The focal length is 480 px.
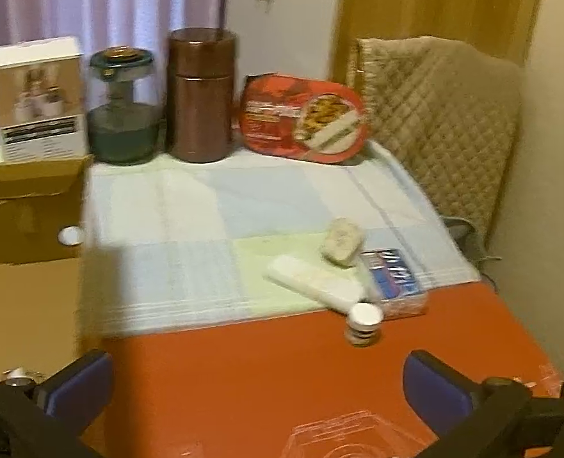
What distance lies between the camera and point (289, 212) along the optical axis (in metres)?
0.635

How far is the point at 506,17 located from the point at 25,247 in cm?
98.8

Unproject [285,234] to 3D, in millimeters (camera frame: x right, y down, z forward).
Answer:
(4, 7, 593)

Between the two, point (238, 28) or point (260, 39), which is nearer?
point (260, 39)

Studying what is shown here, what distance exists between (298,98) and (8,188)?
45.3cm

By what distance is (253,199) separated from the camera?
25.59 inches

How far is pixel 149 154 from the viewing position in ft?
2.307

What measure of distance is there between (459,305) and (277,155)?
37.9 centimetres

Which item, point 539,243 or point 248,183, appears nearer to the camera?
point 248,183

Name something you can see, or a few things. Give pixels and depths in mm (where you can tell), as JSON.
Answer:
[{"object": "brown canister", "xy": [203, 95], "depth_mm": 669}, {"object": "green-lidded glass jar", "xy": [121, 107]}, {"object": "red food tray", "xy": [304, 119], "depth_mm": 734}, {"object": "blue-and-red clear packet", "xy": [393, 281]}, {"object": "white tube", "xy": [313, 281], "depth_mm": 504}, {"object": "white carton", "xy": [38, 98], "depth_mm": 567}]

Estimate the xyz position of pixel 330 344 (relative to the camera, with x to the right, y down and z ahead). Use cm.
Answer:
(4.7, 11.2, 45.4)

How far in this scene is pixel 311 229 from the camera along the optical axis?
1.989ft

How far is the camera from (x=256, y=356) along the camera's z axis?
1.413 feet

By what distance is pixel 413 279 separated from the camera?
50.0cm

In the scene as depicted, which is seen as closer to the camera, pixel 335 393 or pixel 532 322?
pixel 335 393

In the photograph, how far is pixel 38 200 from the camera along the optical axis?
44.6 centimetres

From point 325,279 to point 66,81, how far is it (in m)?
0.425

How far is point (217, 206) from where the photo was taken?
0.624 m
